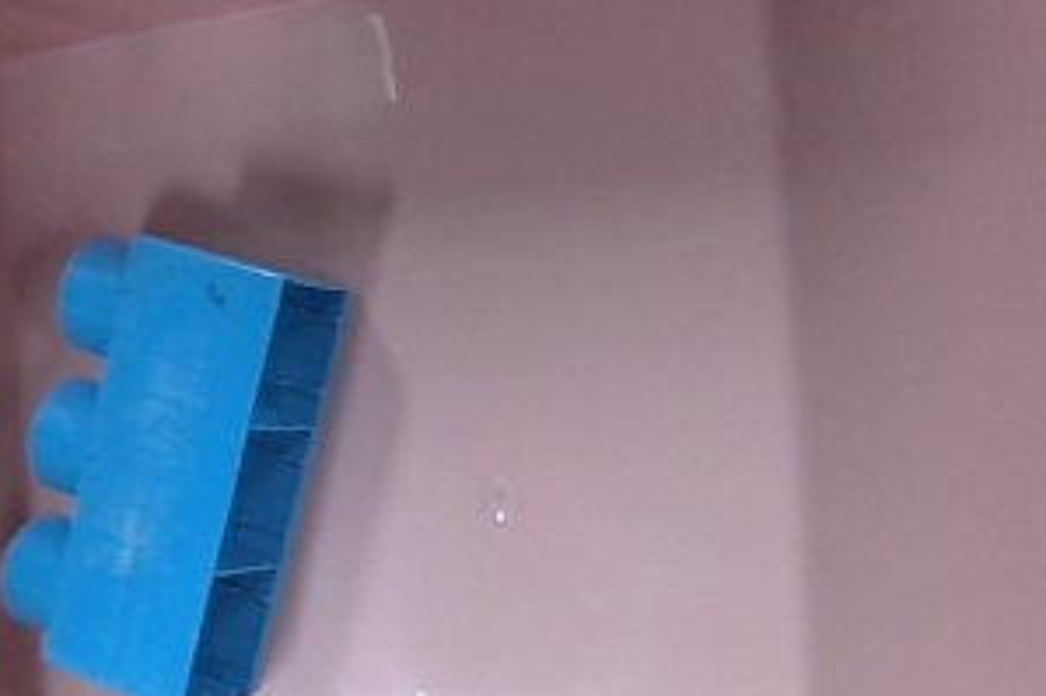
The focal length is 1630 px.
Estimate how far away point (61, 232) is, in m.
0.376
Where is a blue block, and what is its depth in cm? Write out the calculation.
Position in the image: (180, 456)
Endpoints: (110, 682), (214, 258)
Size in the image = √((214 - 110)² + (682 - 258)²) = 437 px
True size ≈ 9.2 cm
Depth = focal length × true size / size in the image = 1630 × 9.2 / 437 = 34.3 cm
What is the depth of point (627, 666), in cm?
33.0
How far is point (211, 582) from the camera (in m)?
0.334
